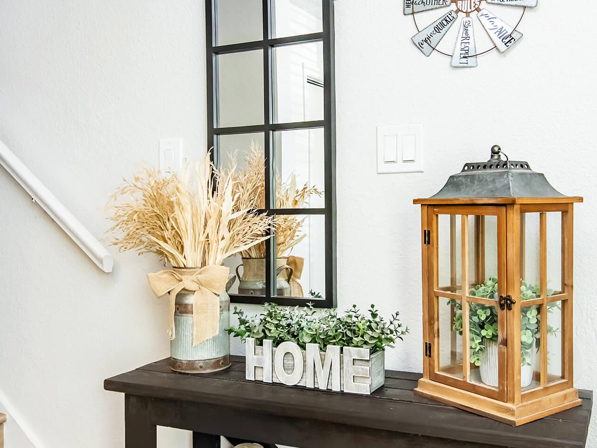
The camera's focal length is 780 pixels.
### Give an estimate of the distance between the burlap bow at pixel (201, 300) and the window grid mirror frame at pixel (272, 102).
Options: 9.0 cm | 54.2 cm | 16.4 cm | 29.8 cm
54.2 cm

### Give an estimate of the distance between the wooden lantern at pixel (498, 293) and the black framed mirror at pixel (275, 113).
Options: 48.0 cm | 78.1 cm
78.1 cm

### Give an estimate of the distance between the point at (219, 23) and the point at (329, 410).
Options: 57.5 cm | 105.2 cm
105.2 cm

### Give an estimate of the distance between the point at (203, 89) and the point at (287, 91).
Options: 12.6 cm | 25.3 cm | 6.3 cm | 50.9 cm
25.3 cm

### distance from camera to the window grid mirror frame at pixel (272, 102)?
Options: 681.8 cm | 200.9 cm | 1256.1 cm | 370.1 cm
200.9 cm

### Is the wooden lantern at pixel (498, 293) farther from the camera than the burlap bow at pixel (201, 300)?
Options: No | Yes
No

